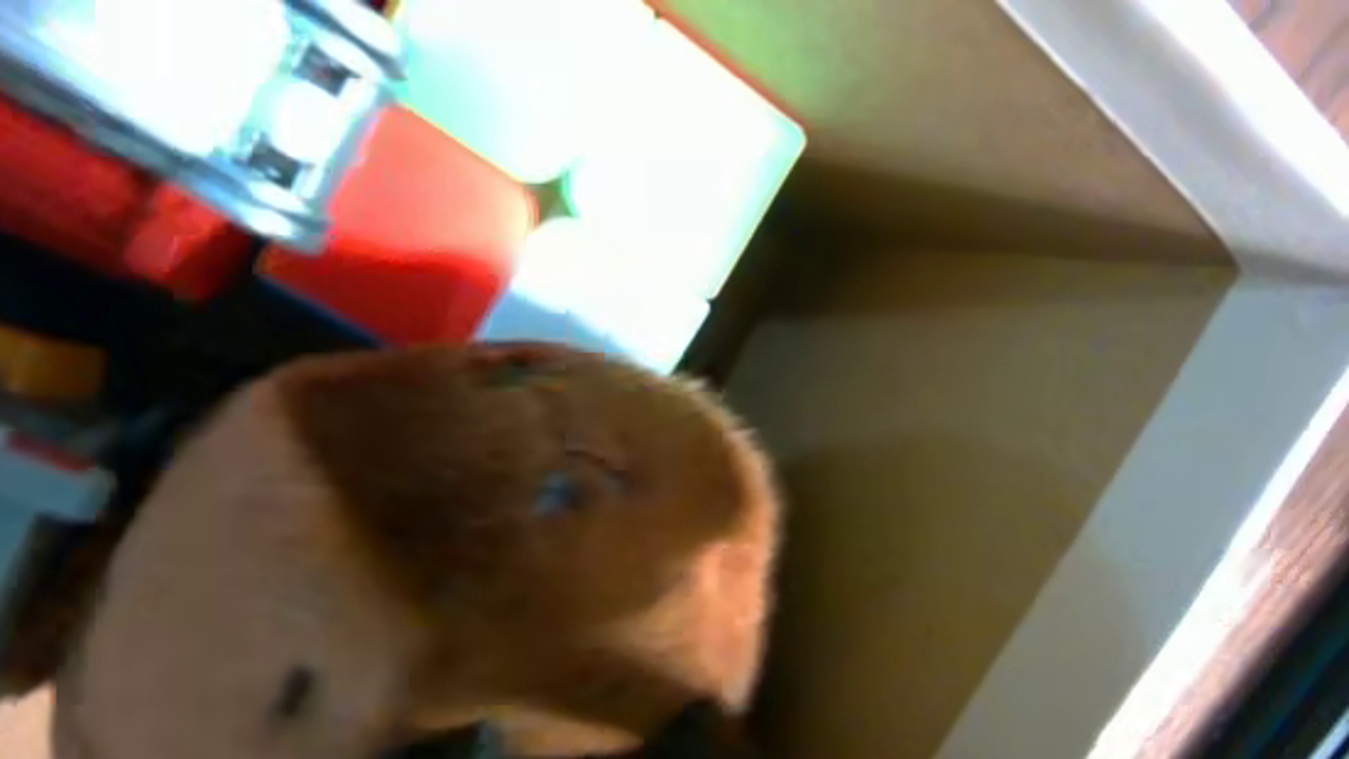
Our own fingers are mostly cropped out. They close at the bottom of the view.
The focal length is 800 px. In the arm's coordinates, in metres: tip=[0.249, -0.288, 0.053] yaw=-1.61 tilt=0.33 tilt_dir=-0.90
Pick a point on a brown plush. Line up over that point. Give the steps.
Brown plush: at (444, 564)
Going straight down, the gripper lands at: (563, 723)
Error right in the picture ≈ -0.015 m
Error up in the picture ≈ 0.028 m
Picture right, in the arm's axes = (cos(yaw), sin(yaw)) = (cos(-1.61), sin(-1.61)) = (-0.039, -0.999)
Picture up, in the arm's axes = (-sin(yaw), cos(yaw)) = (0.999, -0.039)
Move = error right * picture right + error up * picture up = -0.015 * (-0.039, -0.999) + 0.028 * (0.999, -0.039) = (0.029, 0.014) m
Goal = tip + move = (0.249, -0.288) + (0.029, 0.014) = (0.278, -0.274) m
Length of the move = sqrt(0.029^2 + 0.014^2) = 0.032 m
Lined up to begin with (within 0.02 m)? 0.032 >= 0.02, so no
